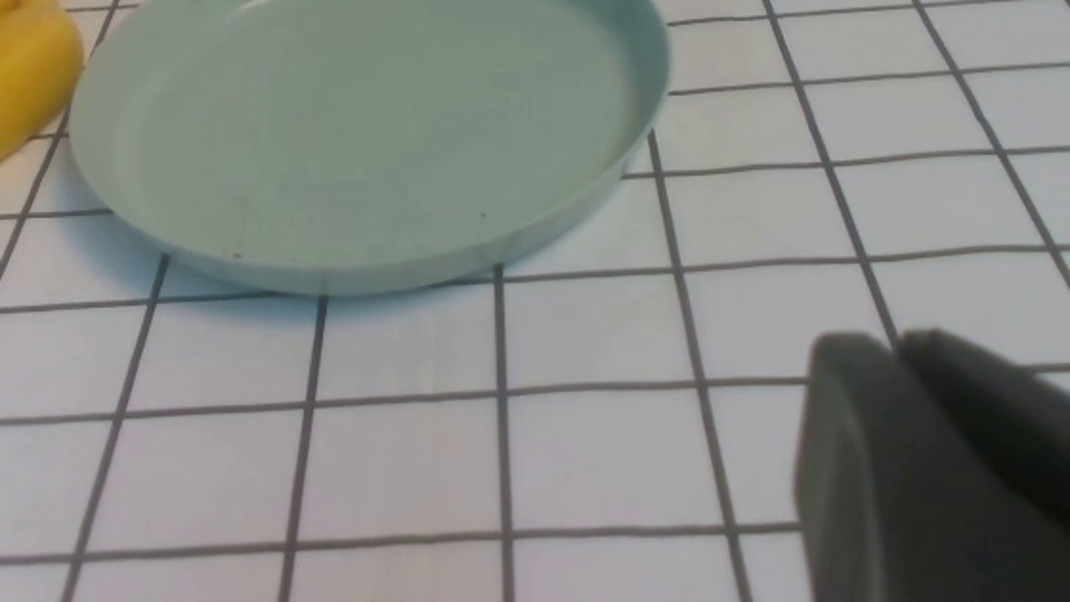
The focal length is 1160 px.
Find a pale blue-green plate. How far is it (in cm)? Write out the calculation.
Pixel: (365, 98)
Endpoints: (70, 134), (669, 80)
Span in the image = √((669 − 70)² + (134 − 80)²) = 601 px
Real span ≈ 18.8 cm
Depth = focal length × real span ÷ span in the image = 1160 × 18.8 ÷ 601 = 36.3 cm
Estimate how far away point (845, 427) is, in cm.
10.4
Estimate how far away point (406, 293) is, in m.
0.32
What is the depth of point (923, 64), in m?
0.38
